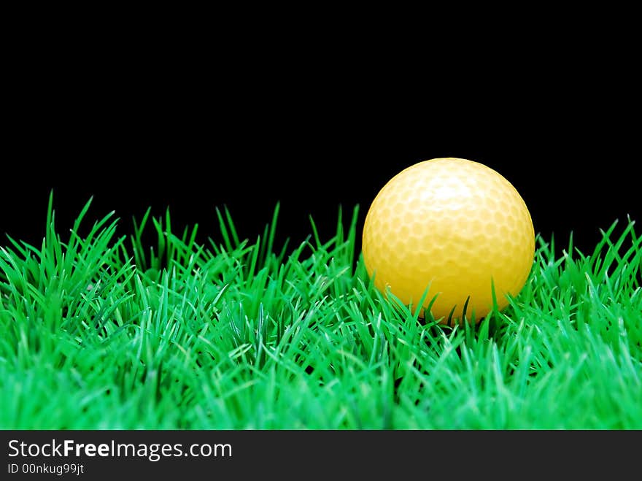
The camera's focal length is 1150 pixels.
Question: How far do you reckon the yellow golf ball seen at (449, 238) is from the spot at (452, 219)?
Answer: Roughly 0.2 inches.

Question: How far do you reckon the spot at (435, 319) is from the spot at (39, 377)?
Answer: Roughly 4.0 inches.

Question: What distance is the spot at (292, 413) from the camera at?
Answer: Approximately 9.5 inches.

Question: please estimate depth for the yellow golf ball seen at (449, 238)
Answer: I'd say 11.0 inches.

